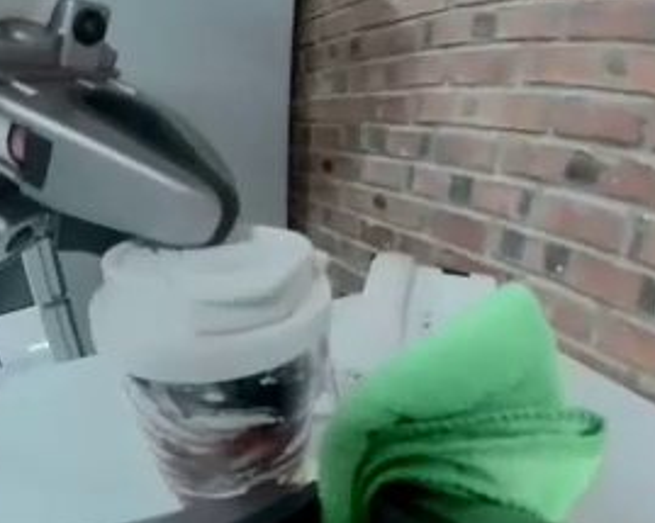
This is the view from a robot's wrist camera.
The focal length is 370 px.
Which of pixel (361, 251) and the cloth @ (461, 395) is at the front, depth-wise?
the cloth @ (461, 395)
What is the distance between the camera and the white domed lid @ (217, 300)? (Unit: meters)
approximately 0.096 m
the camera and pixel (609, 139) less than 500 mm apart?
yes
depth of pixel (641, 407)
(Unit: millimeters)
approximately 305 mm
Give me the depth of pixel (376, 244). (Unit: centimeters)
approximately 71.9 cm
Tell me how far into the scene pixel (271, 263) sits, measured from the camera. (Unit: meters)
approximately 0.115 m
